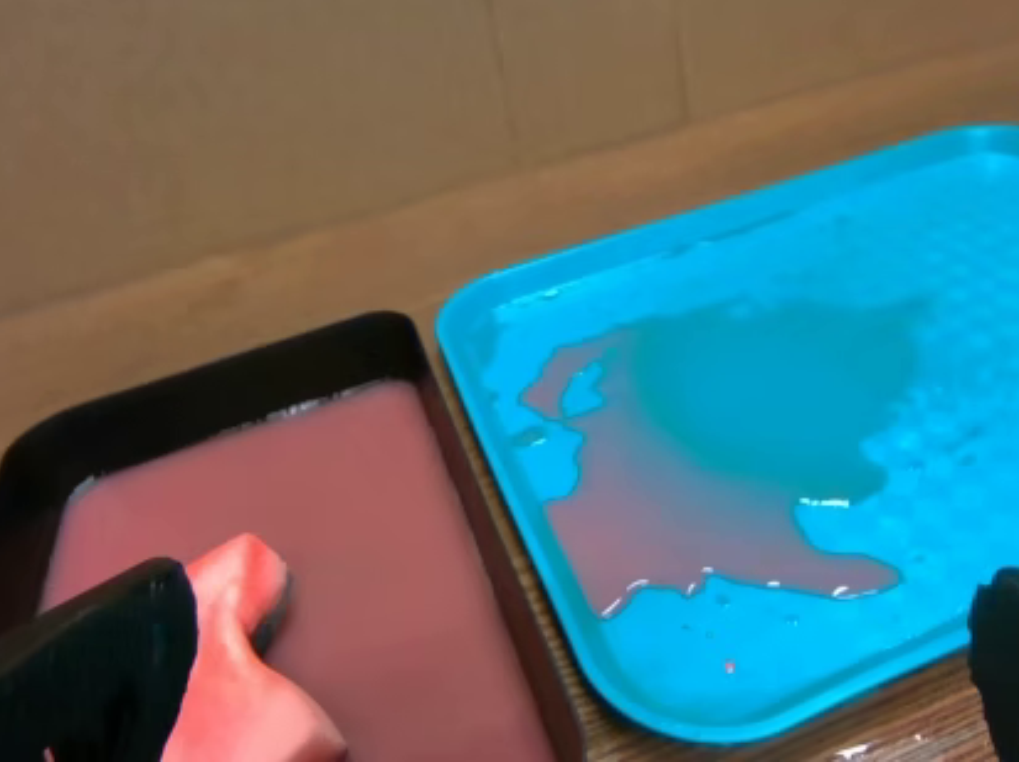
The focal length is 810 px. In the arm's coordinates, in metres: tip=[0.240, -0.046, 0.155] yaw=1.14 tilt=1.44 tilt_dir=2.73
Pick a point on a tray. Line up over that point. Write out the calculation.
Tray: at (985, 353)
Going straight down, the gripper lands: below the picture
Gap right in the picture ~ 0.166 m
Gap up in the picture ~ 0.238 m
Picture right, in the arm's axes = (cos(yaw), sin(yaw)) = (cos(1.14), sin(1.14)) = (0.418, 0.909)
Picture up, in the arm's axes = (-sin(yaw), cos(yaw)) = (-0.909, 0.418)
Move = gap right * picture right + gap up * picture up = 0.166 * (0.418, 0.909) + 0.238 * (-0.909, 0.418) = (-0.147, 0.250) m
New position = tip + move = (0.240, -0.046) + (-0.147, 0.250) = (0.093, 0.204) m
Distance to move = sqrt((-0.147)**2 + 0.250**2) = 0.290 m
Lined up before the move (within 0.02 m)? 0.290 >= 0.02, so no
